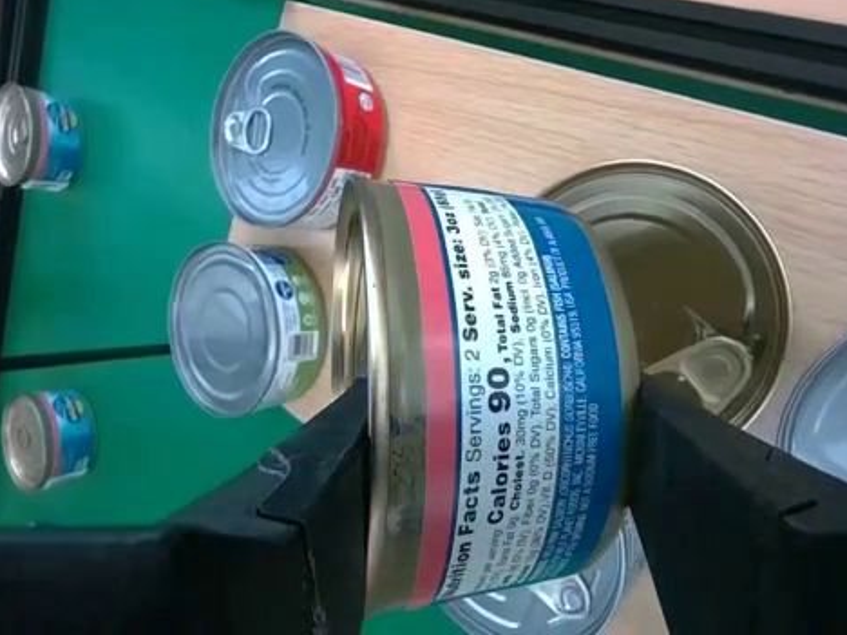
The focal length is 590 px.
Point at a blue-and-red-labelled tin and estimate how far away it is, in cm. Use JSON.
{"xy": [482, 326], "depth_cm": 9.0}
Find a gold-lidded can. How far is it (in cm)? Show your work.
Position in the image: (686, 239)
Endpoints: (621, 161), (766, 400)
Apparent span = sqrt((766 - 621)**2 + (400 - 161)**2) = 280 px
Actual span ~ 8.7 cm
Distance from the camera = focal length * actual span / apparent span = 590 * 8.7 / 280 = 18.3 cm
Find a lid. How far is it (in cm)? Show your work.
Position in the image: (275, 104)
Endpoints: (254, 224), (294, 34)
Apparent span = sqrt((294 - 254)**2 + (224 - 34)**2) = 194 px
Actual span ~ 8.3 cm
Distance from the camera = focal length * actual span / apparent span = 590 * 8.3 / 194 = 25.2 cm
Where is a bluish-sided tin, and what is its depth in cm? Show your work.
Position in the image: (35, 122)
Endpoints: (30, 187), (39, 91)
Apparent span = sqrt((39 - 30)**2 + (187 - 91)**2) = 96 px
Actual span ~ 8.0 cm
Distance from the camera = focal length * actual span / apparent span = 590 * 8.0 / 96 = 49.2 cm
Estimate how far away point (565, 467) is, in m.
0.09
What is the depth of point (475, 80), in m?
0.23
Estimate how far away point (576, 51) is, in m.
0.25
